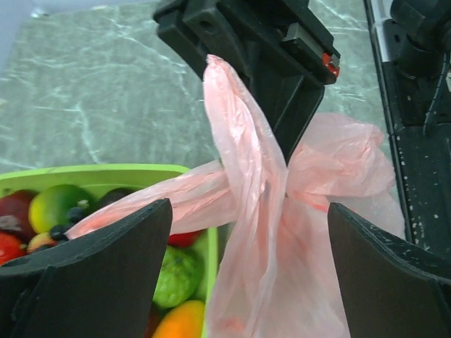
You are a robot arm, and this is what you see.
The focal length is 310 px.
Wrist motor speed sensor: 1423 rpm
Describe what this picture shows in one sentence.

A thin, pale pink plastic bag is bunched up in front of black robot parts, beside a green container of colourful fruit- and vegetable-like items on a grey-green surface.

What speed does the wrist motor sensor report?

1423 rpm

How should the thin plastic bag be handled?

Gently, so it doesn't tear or snag.

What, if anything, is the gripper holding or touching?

A pale pink plastic bag.

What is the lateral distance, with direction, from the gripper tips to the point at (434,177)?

Right 22.8 cm.

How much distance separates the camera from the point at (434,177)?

Around 40.2 cm.

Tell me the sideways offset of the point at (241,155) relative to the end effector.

Left 0.5 cm.

